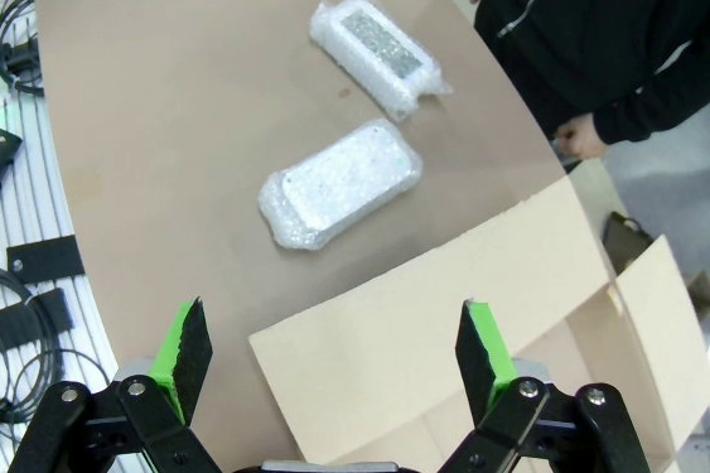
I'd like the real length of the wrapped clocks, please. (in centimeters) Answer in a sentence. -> At full length, the wrapped clocks measures close to 17.3 cm.
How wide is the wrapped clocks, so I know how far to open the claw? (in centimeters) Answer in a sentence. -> Edge to edge, the wrapped clocks spans 8.0 cm.
